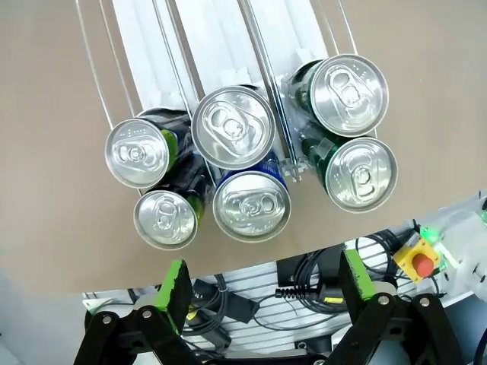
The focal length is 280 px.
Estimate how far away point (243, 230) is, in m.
0.19
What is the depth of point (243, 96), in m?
0.16
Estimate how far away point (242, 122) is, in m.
0.16
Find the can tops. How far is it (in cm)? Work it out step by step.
Location: (232, 126)
Opposite edges: (215, 91), (252, 165)
Size in the image = sqrt((252 - 215)^2 + (165 - 91)^2) = 83 px
Actual size: about 5.0 cm
Depth = focal length * actual size / size in the image = 280 * 5.0 / 83 = 16.9 cm
